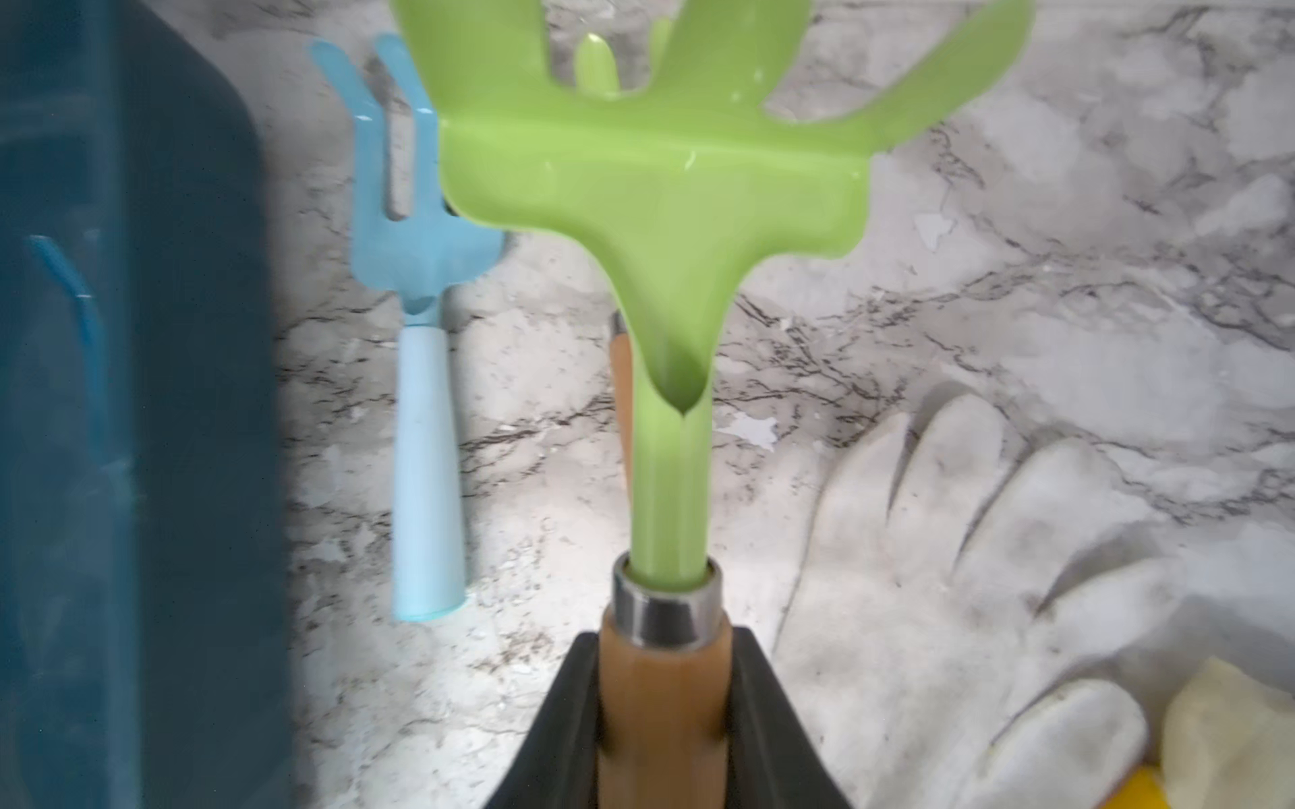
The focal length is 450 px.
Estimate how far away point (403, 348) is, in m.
0.171
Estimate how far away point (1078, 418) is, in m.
0.177
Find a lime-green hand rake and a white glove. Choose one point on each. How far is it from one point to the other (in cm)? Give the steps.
Lime-green hand rake: at (690, 187), depth ~ 7.4 cm
White glove: at (919, 652), depth ~ 16.7 cm
Offset in the image plane ~ 15.1 cm
Depth offset = 16.7 - 7.4 = 9.3 cm
Distance = sqrt(offset in the image plane**2 + depth offset**2) = sqrt(15.1**2 + 9.3**2) = 17.7 cm
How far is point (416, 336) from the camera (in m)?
0.171
